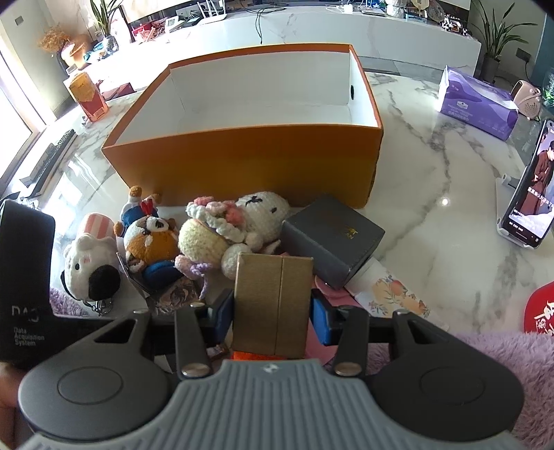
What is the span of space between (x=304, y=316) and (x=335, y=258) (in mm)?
93

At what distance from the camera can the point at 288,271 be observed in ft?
0.40

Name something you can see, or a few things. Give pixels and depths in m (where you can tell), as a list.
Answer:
- grey box (332, 239): 0.211 m
- small gold box (271, 304): 0.118 m
- crochet doll (221, 235): 0.226 m
- orange box (249, 155)

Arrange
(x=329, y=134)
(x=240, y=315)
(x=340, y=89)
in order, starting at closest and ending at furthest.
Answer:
1. (x=240, y=315)
2. (x=329, y=134)
3. (x=340, y=89)

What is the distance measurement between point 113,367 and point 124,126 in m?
0.32

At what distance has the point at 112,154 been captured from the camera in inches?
9.55

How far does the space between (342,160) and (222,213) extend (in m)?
0.12

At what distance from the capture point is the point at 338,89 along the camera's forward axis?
14.32 inches

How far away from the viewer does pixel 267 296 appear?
119 millimetres

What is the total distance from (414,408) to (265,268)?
9.2cm

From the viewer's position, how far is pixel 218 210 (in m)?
0.22

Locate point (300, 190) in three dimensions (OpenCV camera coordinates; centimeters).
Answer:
(2.2, -4.8, 26.6)

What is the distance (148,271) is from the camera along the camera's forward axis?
0.762ft

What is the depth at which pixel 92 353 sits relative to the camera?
0.05 meters

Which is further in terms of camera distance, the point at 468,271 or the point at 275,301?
the point at 468,271

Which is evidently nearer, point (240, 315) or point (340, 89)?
point (240, 315)

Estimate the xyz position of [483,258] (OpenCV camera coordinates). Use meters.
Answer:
(0.258, 0.027, 0.250)

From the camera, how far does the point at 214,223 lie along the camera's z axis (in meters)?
0.22
